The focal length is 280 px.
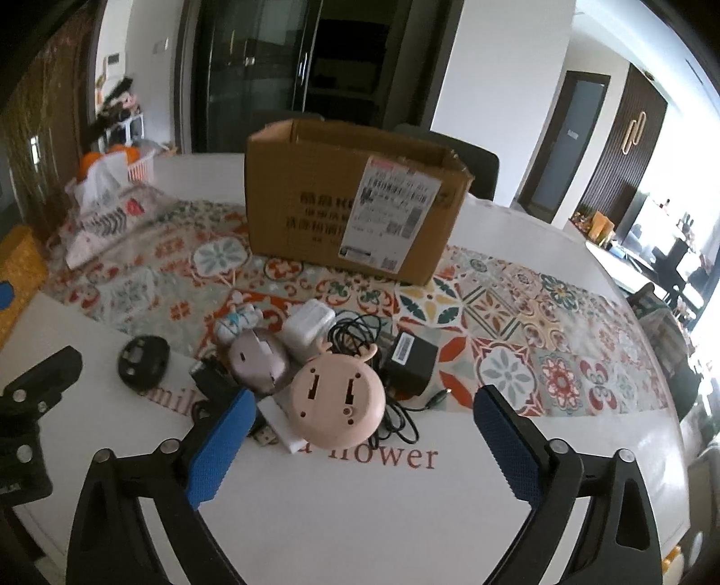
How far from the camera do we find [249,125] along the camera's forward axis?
0.627m

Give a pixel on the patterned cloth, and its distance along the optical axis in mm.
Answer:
(518,324), 335 mm

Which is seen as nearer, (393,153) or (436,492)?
(436,492)

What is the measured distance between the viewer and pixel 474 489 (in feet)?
0.612

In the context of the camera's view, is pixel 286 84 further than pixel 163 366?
Yes

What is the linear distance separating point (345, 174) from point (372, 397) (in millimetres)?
199

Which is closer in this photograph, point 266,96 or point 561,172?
point 266,96

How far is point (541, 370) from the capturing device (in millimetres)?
287

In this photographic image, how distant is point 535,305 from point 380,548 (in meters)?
0.387

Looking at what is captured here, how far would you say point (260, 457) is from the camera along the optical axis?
18.2 cm

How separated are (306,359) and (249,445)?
0.089 m

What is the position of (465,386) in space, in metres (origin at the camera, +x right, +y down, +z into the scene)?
(0.102, 0.077, 0.259)

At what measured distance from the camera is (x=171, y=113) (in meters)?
1.114

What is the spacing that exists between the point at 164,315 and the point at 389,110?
1.633 m

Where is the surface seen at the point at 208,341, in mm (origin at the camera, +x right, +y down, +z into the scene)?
(-152, 31, 241)

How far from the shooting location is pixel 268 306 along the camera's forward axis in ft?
0.934

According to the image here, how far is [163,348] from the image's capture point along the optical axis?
0.661 ft

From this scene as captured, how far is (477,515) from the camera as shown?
17.0 centimetres
